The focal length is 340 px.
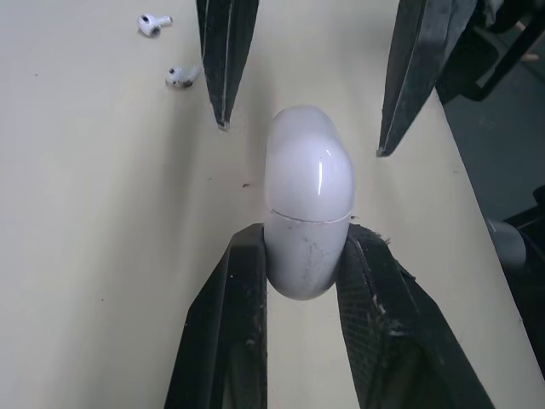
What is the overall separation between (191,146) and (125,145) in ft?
0.133

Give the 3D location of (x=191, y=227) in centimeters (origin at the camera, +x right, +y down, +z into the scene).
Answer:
(-4.3, 1.4, 18.6)

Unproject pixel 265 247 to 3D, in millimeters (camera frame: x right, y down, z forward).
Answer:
(-1, 11, 80)

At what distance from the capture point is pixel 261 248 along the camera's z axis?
0.248ft

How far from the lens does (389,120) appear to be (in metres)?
0.091

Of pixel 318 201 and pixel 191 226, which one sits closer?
pixel 318 201

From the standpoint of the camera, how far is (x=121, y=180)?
19.8cm

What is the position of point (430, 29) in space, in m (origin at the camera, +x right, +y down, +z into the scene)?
(0.040, -0.043, 0.082)

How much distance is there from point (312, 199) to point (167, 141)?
171 mm

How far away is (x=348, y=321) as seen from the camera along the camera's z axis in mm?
76

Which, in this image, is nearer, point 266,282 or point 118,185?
point 266,282

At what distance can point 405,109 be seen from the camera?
8.8 centimetres

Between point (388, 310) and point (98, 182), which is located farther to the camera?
point (98, 182)

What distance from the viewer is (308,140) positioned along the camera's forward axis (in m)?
0.073

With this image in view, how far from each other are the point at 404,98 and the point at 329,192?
38 mm

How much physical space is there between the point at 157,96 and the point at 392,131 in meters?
0.194

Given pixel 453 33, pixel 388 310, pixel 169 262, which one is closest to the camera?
pixel 388 310

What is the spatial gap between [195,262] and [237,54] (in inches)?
4.35

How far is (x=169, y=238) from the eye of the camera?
0.181 m

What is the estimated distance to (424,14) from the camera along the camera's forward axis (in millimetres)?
81

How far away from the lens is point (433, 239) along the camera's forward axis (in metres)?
0.197

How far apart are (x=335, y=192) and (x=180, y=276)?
0.123m

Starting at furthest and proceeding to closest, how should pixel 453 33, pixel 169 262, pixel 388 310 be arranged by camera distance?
pixel 169 262 > pixel 453 33 > pixel 388 310
